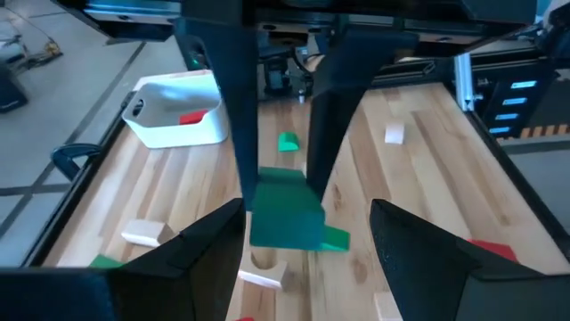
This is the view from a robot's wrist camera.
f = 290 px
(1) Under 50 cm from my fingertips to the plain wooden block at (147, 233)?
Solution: Yes.
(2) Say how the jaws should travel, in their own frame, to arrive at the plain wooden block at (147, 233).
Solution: 21.5 cm left, 18.5 cm down, 26.3 cm forward.
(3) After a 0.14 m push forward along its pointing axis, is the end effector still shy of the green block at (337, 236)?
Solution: Yes.
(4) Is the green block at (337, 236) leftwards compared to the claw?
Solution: No.
